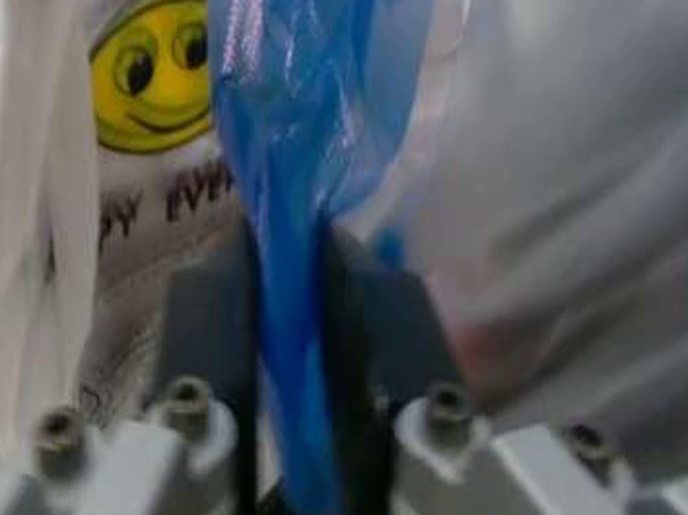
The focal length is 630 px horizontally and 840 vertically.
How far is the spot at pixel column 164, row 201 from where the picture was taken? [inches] 14.1 inches
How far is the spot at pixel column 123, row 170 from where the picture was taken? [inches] 13.4 inches
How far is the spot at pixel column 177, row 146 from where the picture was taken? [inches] 14.0 inches
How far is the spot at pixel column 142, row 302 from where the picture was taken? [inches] 14.8 inches
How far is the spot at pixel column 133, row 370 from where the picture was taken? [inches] 15.1 inches
